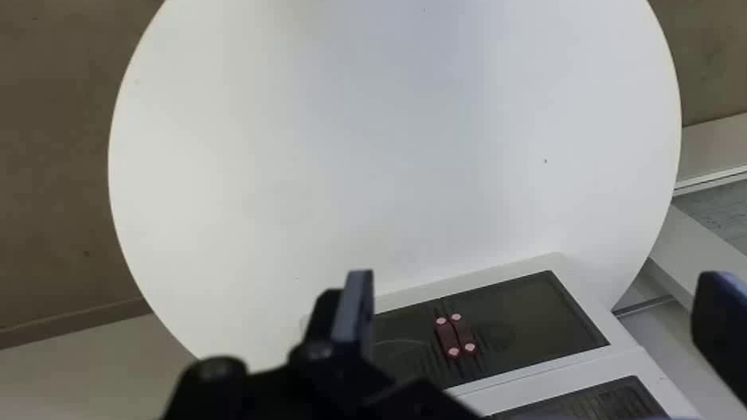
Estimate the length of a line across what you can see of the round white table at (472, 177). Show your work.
Physical size ≈ 90.7 cm
Edges: (109, 177), (675, 177)
Size in the image = 675 - 109 = 566 px
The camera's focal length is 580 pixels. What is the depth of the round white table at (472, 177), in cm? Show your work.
Distance from the camera = focal length × physical size / size in the image = 580 × 90.7 / 566 = 92.9 cm
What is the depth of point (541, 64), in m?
0.872
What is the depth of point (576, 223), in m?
1.029
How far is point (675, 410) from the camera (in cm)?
71.5
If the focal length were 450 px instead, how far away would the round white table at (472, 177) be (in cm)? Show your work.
Distance from the camera = focal length × physical size / size in the image = 450 × 90.7 / 566 = 72.1 cm
